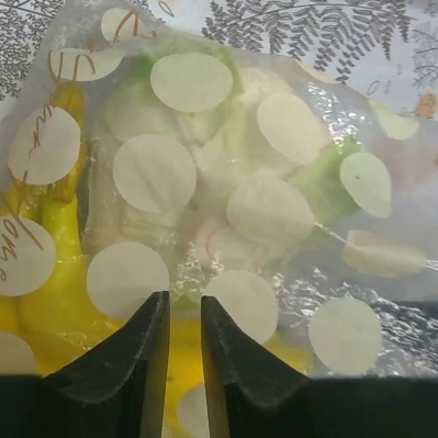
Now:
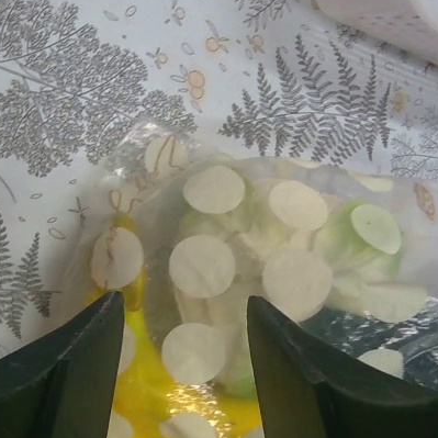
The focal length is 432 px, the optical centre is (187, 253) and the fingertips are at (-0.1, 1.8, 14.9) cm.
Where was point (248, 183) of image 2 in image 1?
[237, 81]
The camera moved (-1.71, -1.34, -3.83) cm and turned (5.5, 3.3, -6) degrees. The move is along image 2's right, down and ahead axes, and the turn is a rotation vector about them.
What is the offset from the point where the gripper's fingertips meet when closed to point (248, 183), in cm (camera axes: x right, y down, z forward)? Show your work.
In image 1: (237, 81)
Lens distortion: small
With the camera's turn undone = (237, 81) rotated by (-5.5, -3.3, 6) degrees = (226, 133)
Shift in y = 133 - 183 = -50 px
Pixels from centre = 133 - 253 = -120 px
Depth = (focal length * move down - pixels from centre * move ahead) / shift = (432 * (-1.34) - (-120) * (-3.83)) / (-50) = (-578.88 - 459.6) / (-50) = -1038.48 / (-50) = 20.8 cm
Right of the camera = (x - centre x) * depth / focal length = (248 - 187) * 20.8 / 432 = 2.9 cm
Down from the camera = (y - centre y) * depth / focal length = (183 - 253) * 20.8 / 432 = -3.4 cm
From the fingertips = (right, down, depth) - fingertips = (2.9, -3.4, 20.8) - (-0.1, 1.8, 14.9) = (3.0, -5.2, 5.9) cm
Would the fingertips close on that exact spot? no
